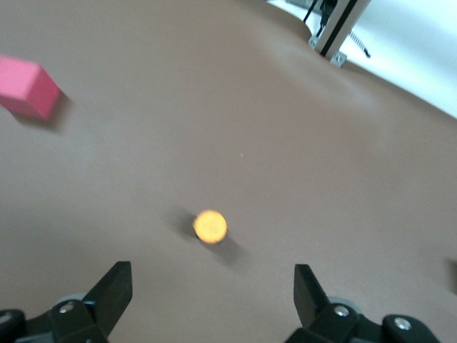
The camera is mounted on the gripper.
Prompt: is the orange cap at (211, 226) more right than the gripper fingers
A. No B. Yes
Response: A

Prompt: 30 centimeters forward along the gripper axis — would that still leave it short of the orange cap at (211, 226)?
A. Yes B. No
Response: B

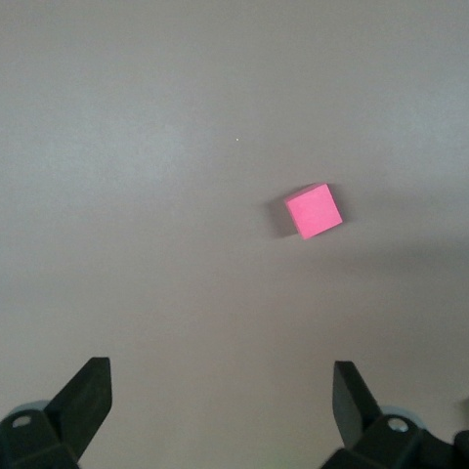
Prompt: is the red cube at (312, 209) more right than the gripper fingers
A. No B. Yes
Response: B

Prompt: 15 centimeters forward along the gripper axis — would that still leave it short of the red cube at (312, 209)?
A. No B. Yes
Response: B

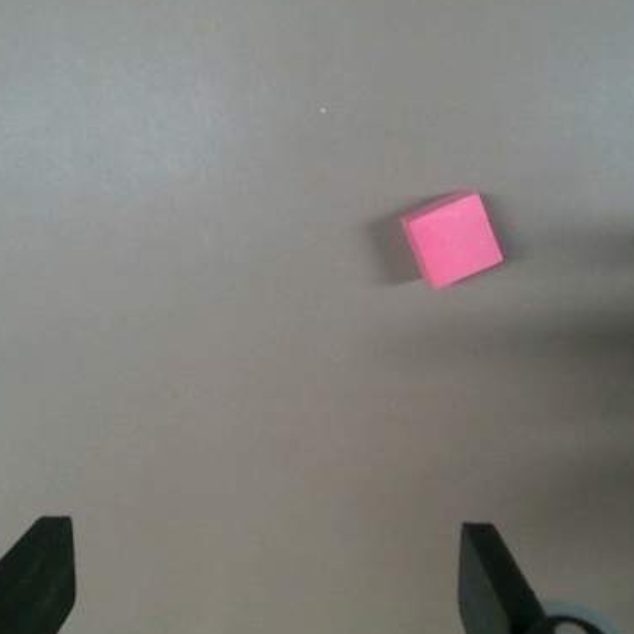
Prompt: is the red cube at (450, 239) more right than the gripper fingers
A. Yes B. No
Response: A

Prompt: 20 centimeters forward along the gripper axis — would that still leave it short of the red cube at (450, 239)?
A. Yes B. No
Response: A

